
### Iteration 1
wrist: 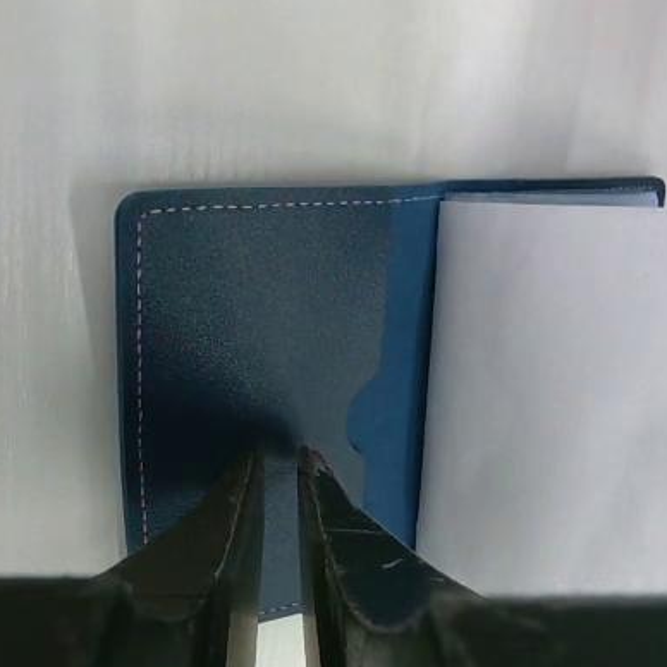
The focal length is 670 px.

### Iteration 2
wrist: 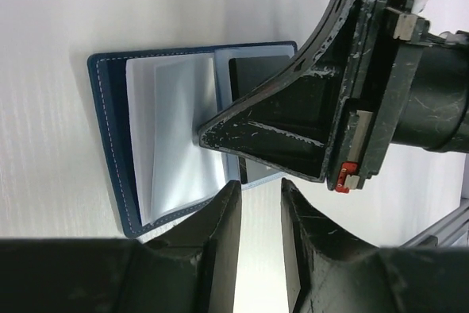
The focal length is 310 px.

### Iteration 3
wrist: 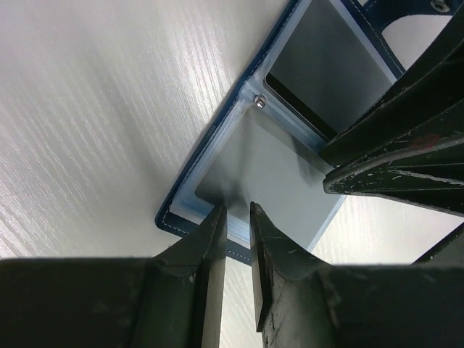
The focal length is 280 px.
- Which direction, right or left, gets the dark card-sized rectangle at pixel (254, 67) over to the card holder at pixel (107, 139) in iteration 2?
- Left.
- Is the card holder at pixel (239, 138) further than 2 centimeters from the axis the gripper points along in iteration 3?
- Yes.
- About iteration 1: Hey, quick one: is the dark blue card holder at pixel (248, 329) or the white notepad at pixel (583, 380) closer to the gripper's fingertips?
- The dark blue card holder.
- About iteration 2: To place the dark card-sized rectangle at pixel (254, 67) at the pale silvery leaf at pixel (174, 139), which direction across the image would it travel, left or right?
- Left.
